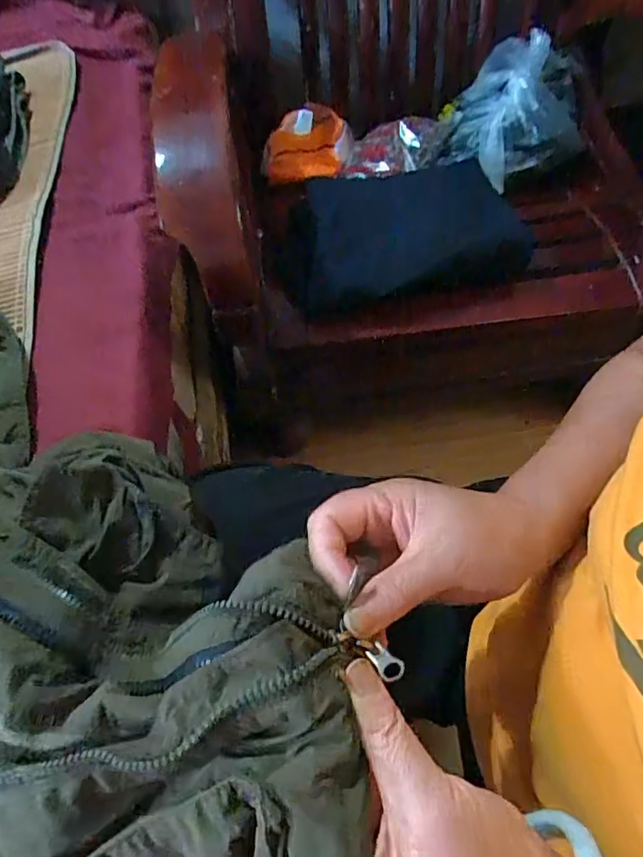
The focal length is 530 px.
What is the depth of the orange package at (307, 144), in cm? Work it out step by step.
Opposite edges: (264, 146), (353, 145)
Physical size ~ 14.6 cm
Size in the image = sqrt((353 - 264)**2 + (146 - 145)**2) = 89 px
Distance from the camera = focal length * physical size / size in the image = 530 * 14.6 / 89 = 86.9 cm
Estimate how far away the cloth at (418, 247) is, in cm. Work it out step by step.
Opposite edges: (308, 267), (533, 238)
Physical size ~ 31.3 cm
Size in the image = sqrt((533 - 308)**2 + (267 - 238)**2) = 227 px
Distance from the camera = focal length * physical size / size in the image = 530 * 31.3 / 227 = 73.1 cm
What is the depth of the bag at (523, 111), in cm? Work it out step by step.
Opposite edges: (501, 42), (501, 195)
Physical size ~ 22.6 cm
Size in the image = 195 - 42 = 153 px
Distance from the camera = focal length * physical size / size in the image = 530 * 22.6 / 153 = 78.3 cm
